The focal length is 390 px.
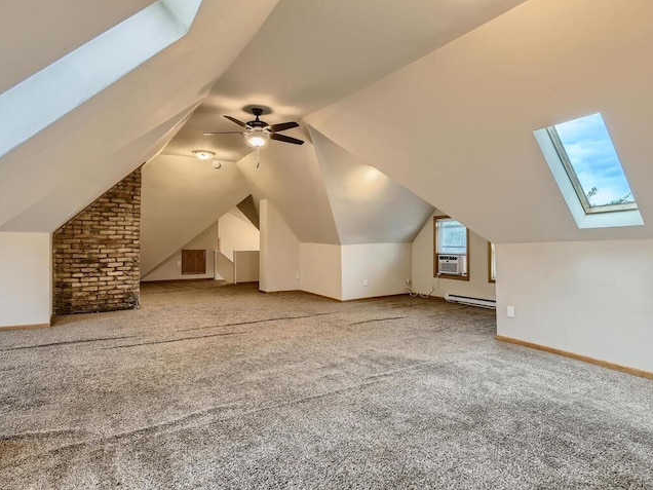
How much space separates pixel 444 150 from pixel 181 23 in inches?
107

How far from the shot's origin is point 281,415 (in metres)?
2.56

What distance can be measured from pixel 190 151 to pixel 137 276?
233cm

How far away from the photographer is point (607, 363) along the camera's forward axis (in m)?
3.54

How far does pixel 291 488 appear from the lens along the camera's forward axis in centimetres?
181

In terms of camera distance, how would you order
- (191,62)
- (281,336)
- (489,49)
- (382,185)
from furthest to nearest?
(382,185) > (281,336) > (489,49) > (191,62)

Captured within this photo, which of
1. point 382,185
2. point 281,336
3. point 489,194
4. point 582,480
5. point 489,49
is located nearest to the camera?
point 582,480

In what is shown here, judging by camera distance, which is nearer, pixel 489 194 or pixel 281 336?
pixel 489 194

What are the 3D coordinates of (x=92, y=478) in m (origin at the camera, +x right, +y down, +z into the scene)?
(-1.14, 1.13, 1.88)

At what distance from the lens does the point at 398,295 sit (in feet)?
26.0

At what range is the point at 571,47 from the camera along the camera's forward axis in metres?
2.37

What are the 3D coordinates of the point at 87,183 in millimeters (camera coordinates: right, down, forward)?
(-2611, -674, 4232)

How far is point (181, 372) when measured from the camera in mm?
3397

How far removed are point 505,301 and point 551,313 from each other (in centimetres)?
53

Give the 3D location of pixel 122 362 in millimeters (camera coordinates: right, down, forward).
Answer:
(-1939, 1114, 3678)

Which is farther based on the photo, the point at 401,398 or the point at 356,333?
the point at 356,333

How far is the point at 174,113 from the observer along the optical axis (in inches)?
133

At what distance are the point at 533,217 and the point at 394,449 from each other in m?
2.75

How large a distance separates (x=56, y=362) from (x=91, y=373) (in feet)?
1.95

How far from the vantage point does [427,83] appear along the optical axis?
3.24m

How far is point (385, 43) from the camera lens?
9.48ft

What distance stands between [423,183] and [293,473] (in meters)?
3.32

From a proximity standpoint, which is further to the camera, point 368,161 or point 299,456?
point 368,161
